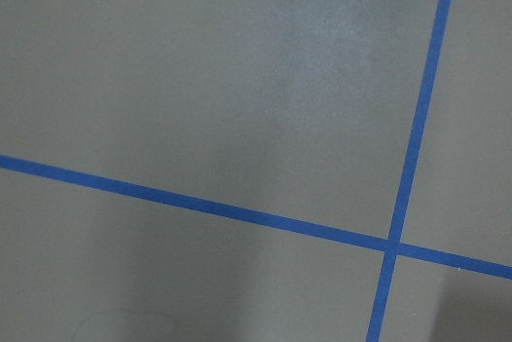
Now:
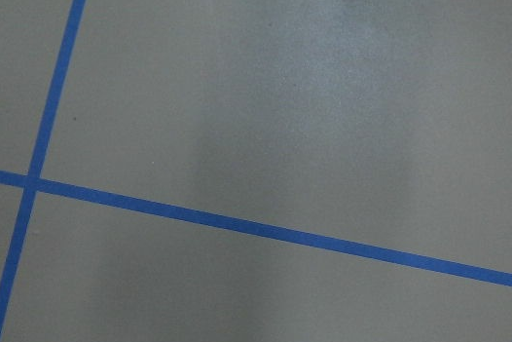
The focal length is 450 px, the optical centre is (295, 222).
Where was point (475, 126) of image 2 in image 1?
[345, 90]
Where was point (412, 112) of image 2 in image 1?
[282, 75]
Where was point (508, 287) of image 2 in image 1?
[372, 250]
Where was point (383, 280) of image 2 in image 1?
[247, 240]
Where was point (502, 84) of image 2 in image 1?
[374, 49]
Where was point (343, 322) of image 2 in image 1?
[206, 281]
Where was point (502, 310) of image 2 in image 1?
[365, 272]
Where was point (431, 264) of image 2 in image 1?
[296, 226]
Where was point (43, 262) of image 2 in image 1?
out of view
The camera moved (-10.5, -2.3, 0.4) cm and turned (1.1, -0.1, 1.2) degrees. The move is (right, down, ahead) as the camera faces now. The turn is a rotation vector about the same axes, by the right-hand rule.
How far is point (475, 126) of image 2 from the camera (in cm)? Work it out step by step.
Match in image 1: (345, 90)
Lens distortion: small
Without the rotation = (345, 90) rotated by (-1.1, 0.1, -1.2) degrees = (343, 98)
Disparity in x = 343 − 475 = -132 px
Pixels from centre = 343 − 295 = 48 px
Depth = (focal length × move right − pixels from centre × move ahead) / disparity = (450 × (-10.5) − 48 × 0.4) / (-132) = (-4725 − 19.2) / (-132) = -4744.2 / (-132) = 35.9 cm
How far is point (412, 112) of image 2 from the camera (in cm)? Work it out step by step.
Match in image 1: (282, 75)
Lens distortion: small
Without the rotation = (282, 75) rotated by (-1.1, 0.1, -1.2) degrees = (280, 85)
Disparity in x = 280 − 412 = -132 px
Pixels from centre = 280 − 295 = -15 px
Depth = (focal length × move right − pixels from centre × move ahead) / disparity = (450 × (-10.5) − (-15) × 0.4) / (-132) = (-4725 − (-6)) / (-132) = -4719 / (-132) = 35.8 cm
